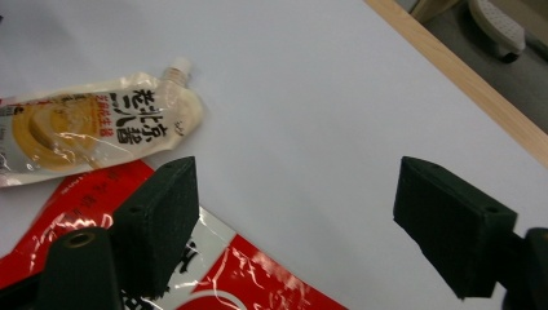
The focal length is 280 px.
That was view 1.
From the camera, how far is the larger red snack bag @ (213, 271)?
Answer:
18.9 cm
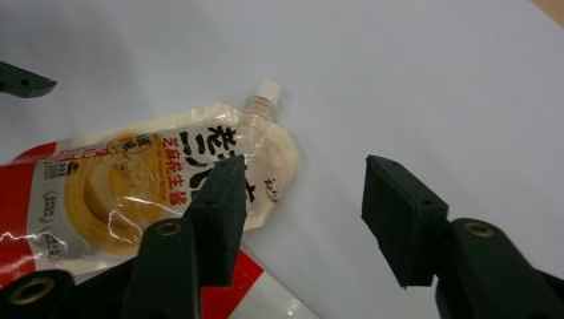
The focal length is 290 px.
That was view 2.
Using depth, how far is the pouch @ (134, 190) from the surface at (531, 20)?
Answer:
35.5 cm
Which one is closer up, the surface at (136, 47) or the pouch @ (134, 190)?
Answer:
the pouch @ (134, 190)
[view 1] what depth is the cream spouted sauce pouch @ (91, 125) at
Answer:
19.7 cm
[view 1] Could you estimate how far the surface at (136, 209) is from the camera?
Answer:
6.7 cm
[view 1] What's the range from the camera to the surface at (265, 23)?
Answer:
31.8 cm
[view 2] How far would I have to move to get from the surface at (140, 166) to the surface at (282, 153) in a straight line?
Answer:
8.0 cm
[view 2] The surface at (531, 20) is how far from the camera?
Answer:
26.2 cm
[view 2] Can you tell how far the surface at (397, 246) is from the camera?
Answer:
7.7 cm
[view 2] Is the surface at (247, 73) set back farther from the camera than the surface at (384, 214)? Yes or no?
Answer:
yes
